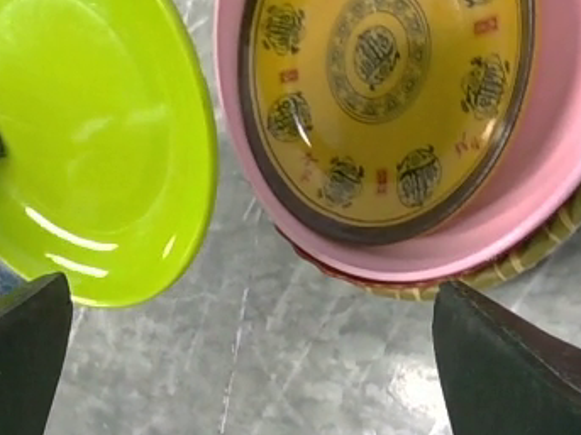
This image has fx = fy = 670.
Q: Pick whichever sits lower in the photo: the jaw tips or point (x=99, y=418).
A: Point (x=99, y=418).
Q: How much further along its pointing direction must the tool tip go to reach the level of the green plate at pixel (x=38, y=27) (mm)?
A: 124 mm.
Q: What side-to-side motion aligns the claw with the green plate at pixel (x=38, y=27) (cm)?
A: Left: 8.1 cm.
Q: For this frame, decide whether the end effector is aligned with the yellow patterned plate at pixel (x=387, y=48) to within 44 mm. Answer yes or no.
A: No.
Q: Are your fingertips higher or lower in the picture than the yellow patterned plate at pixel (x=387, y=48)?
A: Lower.
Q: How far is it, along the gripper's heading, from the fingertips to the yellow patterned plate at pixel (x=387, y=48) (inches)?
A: 5.4 in.
